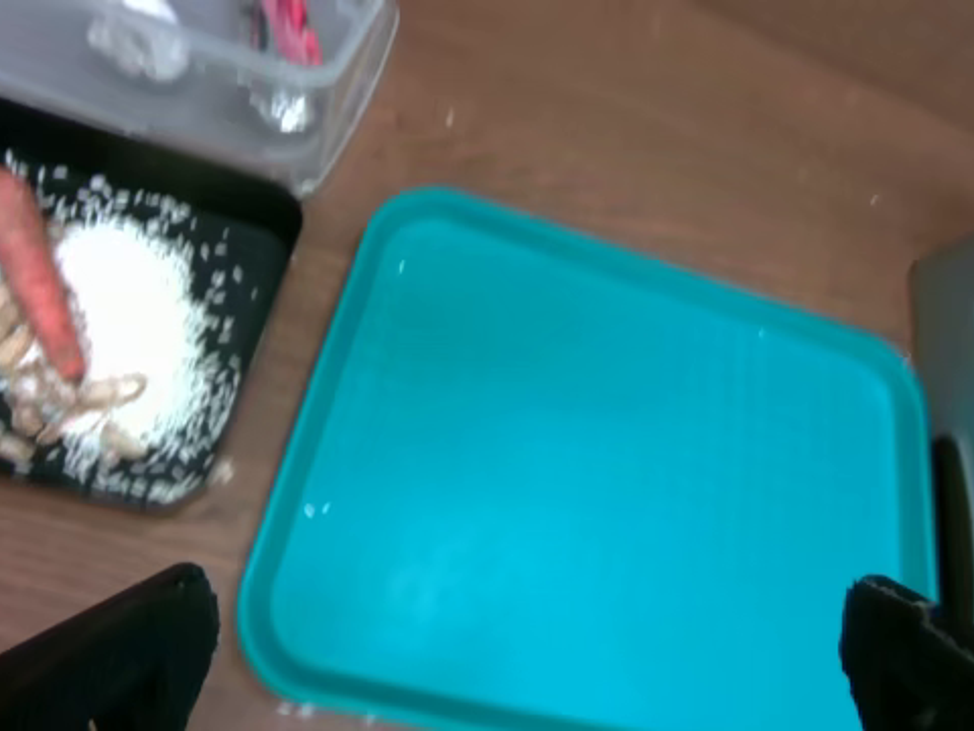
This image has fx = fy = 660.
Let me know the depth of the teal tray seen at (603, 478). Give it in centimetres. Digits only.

40.1

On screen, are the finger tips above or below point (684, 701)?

above

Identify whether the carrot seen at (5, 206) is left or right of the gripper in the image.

left

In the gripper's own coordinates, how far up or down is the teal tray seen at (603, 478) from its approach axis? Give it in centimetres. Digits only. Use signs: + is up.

-16.4

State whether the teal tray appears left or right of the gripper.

right

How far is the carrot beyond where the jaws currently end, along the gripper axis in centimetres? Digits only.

26.0

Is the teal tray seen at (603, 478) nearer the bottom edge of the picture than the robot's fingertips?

no

